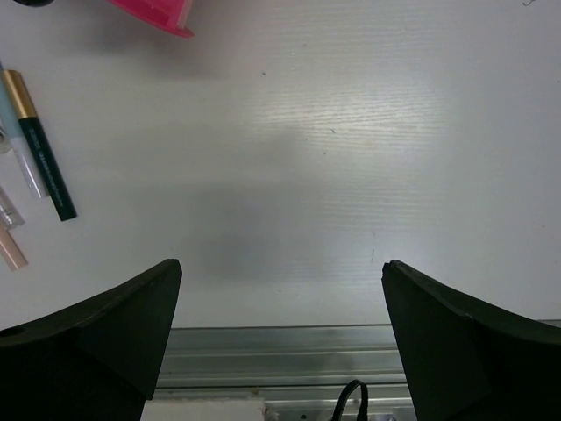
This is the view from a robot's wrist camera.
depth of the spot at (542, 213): 32.0 cm
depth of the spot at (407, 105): 29.9 cm
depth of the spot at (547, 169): 31.1 cm
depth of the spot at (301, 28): 28.5 cm
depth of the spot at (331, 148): 30.7 cm
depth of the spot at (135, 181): 31.2 cm
